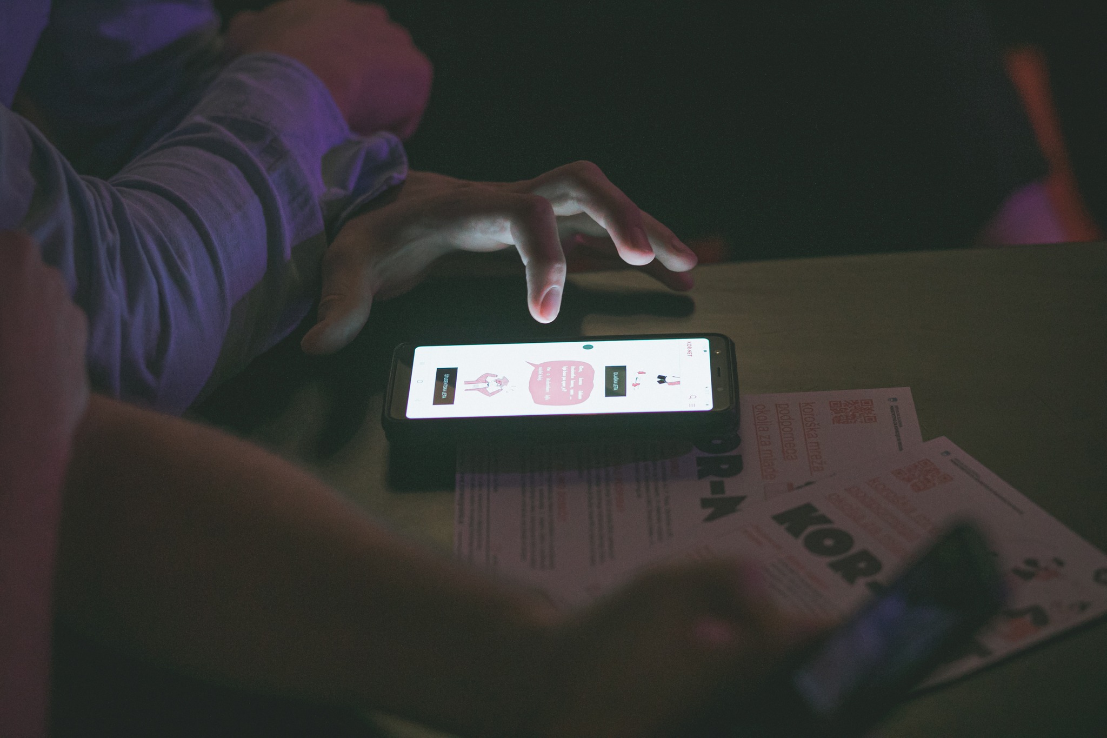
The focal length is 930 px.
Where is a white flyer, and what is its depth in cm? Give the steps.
Position in the image: (657, 487)
Edges: (454, 540), (915, 417)
Span in the image = sqrt((915 - 454)^2 + (540 - 417)^2) = 477 px
Real span ≈ 19.6 cm
Distance from the camera = focal length * real span / span in the image = 930 * 19.6 / 477 = 38.2 cm
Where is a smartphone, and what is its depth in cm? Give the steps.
Position in the image: (565, 390)
Edges: (385, 396), (737, 383)
Span in the image = sqrt((737 - 385)^2 + (396 - 383)^2) = 352 px
Real span ≈ 15.4 cm
Distance from the camera = focal length * real span / span in the image = 930 * 15.4 / 352 = 40.7 cm
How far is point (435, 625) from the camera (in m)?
0.283
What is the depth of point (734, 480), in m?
0.380
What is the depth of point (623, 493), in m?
0.379
